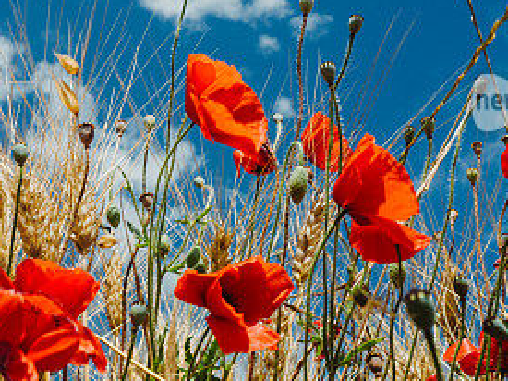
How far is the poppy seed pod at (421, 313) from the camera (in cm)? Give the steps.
Opposite edges: (412, 290), (429, 337)
Real size ≈ 2.2 cm
Size in the image = √((429 - 412)² + (337 - 290)²) = 50 px
Focal length ≈ 900 px
Depth = focal length × real size / size in the image = 900 × 2.2 / 50 = 39.6 cm
